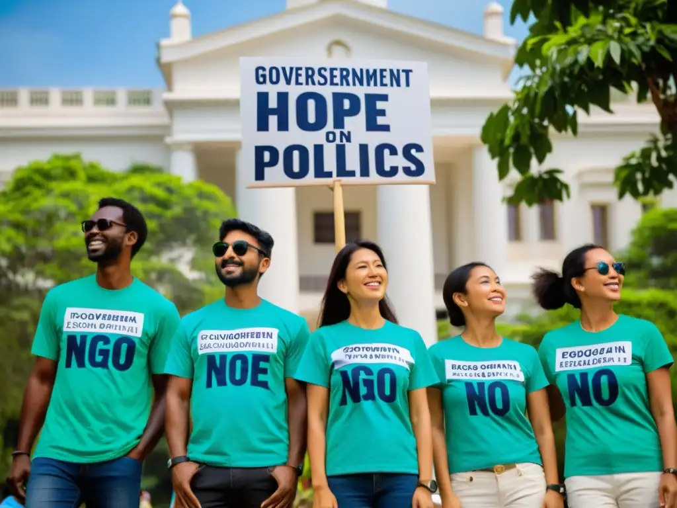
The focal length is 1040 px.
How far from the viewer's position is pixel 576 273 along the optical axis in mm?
4910

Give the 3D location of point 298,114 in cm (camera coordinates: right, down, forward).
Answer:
(-22, -77, 573)

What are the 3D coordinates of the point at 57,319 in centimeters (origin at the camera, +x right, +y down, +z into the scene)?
(-124, 29, 455)

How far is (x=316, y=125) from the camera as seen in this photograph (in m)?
5.74

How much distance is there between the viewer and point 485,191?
1134 inches

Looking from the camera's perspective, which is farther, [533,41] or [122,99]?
[122,99]

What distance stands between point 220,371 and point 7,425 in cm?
1619

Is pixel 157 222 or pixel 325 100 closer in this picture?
pixel 325 100

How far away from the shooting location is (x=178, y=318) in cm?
469

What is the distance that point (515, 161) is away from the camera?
22.0 feet

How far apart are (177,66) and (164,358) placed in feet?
82.6

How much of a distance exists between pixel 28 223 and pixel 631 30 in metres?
17.1

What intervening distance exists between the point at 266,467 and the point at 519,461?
1.12m

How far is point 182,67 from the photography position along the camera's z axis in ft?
94.7

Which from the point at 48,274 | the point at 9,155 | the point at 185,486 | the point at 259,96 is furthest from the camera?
the point at 9,155

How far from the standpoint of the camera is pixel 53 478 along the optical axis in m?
4.33

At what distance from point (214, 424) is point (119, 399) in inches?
18.5

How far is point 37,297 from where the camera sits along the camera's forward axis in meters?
21.0

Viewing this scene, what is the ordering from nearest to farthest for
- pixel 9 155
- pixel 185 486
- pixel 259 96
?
pixel 185 486 < pixel 259 96 < pixel 9 155

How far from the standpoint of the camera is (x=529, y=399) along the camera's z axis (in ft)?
15.4

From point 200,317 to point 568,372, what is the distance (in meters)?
1.67

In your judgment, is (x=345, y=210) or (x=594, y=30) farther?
(x=345, y=210)

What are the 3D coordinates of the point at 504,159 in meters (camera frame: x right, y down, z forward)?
(1.06, -0.60, 6.64)
